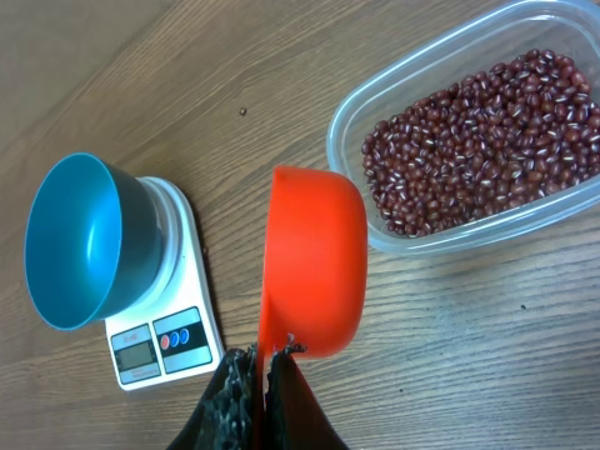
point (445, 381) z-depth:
28.9 cm
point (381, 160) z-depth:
28.6 cm
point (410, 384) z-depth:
30.0 cm
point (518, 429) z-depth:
26.5 cm
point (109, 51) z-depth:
53.8 cm
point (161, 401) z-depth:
42.2 cm
